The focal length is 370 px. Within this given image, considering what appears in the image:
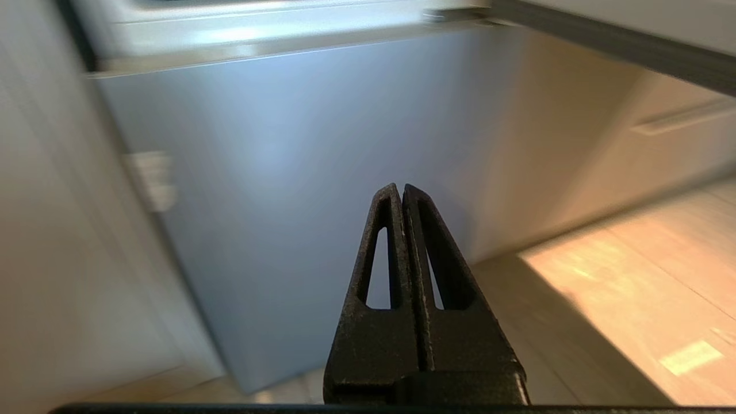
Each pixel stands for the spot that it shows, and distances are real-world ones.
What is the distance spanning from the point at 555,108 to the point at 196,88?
0.775 meters

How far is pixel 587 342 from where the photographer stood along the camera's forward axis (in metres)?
1.025

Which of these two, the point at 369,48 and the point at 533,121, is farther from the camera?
the point at 533,121

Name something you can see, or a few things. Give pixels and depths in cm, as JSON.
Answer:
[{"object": "flat silver-grey panel", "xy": [288, 172], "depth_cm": 57.6}, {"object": "pale tiled floor", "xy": [632, 288], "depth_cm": 117.3}]

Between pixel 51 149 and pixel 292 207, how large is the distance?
335 millimetres

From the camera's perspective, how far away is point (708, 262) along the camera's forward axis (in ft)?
4.122

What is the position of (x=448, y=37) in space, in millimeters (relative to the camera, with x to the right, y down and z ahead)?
(120, -252, 557)

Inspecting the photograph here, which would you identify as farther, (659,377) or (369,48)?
(659,377)

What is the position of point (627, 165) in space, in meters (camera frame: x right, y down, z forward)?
(0.829, -0.130, 1.184)

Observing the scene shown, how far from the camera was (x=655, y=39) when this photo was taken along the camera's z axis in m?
0.367

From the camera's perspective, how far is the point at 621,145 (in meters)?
1.096

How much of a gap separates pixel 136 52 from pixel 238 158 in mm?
175

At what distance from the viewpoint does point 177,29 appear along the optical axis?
18.47 inches

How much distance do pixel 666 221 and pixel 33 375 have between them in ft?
6.340

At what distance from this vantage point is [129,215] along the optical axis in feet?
1.980

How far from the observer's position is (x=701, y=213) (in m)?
1.458

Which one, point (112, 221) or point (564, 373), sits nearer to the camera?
point (112, 221)

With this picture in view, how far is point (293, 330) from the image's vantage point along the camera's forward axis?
811 mm
